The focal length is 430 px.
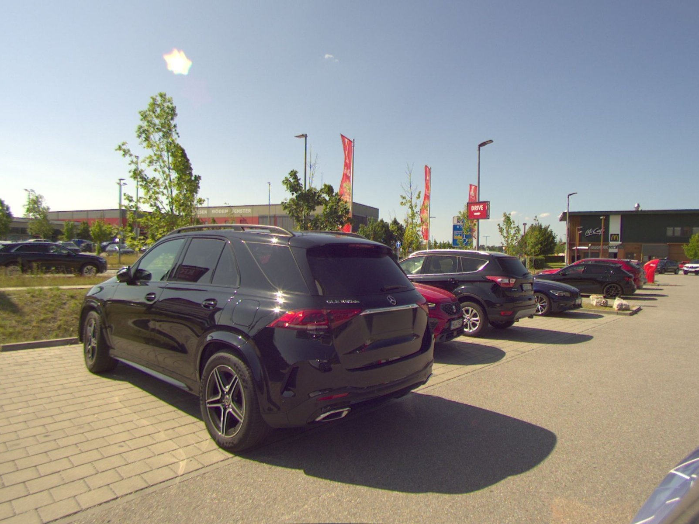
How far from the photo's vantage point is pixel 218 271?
3.80m

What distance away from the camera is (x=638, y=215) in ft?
248

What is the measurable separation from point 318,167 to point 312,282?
1324 centimetres

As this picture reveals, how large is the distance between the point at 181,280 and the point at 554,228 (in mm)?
70506

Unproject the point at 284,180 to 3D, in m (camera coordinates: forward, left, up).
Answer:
(15.70, 2.38, 2.85)

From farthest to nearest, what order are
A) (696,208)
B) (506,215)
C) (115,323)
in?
(696,208)
(506,215)
(115,323)

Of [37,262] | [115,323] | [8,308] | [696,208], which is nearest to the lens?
[115,323]

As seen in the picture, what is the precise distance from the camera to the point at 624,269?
18.1m

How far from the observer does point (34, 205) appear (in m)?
33.4

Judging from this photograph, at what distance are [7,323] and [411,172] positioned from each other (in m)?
17.0

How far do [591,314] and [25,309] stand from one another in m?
15.9

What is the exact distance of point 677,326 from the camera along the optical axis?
34.5ft

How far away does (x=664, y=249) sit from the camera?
240ft

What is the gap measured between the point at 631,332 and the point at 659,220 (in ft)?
262

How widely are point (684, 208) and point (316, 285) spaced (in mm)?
87513

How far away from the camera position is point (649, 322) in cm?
1126

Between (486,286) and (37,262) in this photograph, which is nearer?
(486,286)

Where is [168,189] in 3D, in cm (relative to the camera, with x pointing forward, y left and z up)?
(1264, 537, 206)

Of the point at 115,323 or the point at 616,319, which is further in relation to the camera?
the point at 616,319

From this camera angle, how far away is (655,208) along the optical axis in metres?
73.0

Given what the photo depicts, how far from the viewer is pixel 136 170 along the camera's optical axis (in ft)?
38.4

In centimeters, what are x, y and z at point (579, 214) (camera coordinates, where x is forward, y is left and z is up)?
(7903, -4121, 830)

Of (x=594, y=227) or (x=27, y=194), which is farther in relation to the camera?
(x=594, y=227)
